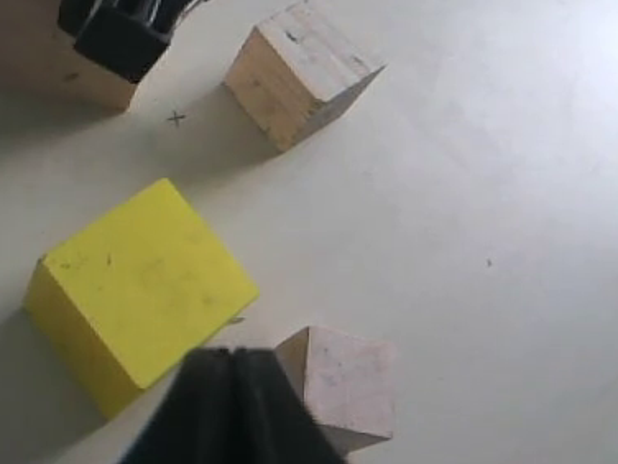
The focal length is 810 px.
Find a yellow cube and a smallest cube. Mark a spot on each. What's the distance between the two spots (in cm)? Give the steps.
Yellow cube: pixel (125, 296), depth ~ 28.9 cm
Smallest cube: pixel (337, 371), depth ~ 32.8 cm
Difference in the image plane ~ 8.8 cm
Depth difference = 32.8 - 28.9 = 3.9 cm
Straight-line distance = sqrt(difference in the image plane**2 + depth difference**2) = sqrt(8.8**2 + 3.9**2) = 9.6 cm
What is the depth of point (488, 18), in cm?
51.0
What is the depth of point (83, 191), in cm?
36.8
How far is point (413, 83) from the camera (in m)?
0.465
